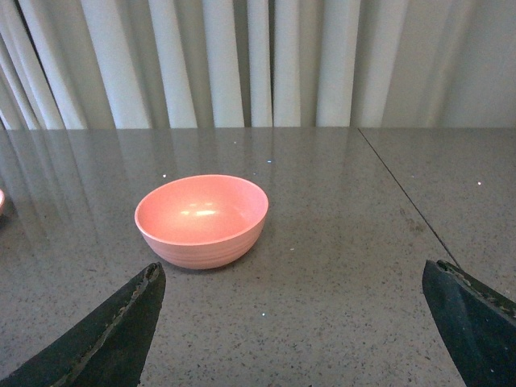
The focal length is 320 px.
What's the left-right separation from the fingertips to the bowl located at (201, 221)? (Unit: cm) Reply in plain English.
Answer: Lining my fingers up with the bowl located at (201, 221) takes a sideways move of 7.7 cm left.
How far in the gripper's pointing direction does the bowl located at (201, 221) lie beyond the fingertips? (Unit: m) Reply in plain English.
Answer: The gripper's remaining advance to be level with the bowl located at (201, 221) is 0.247 m.
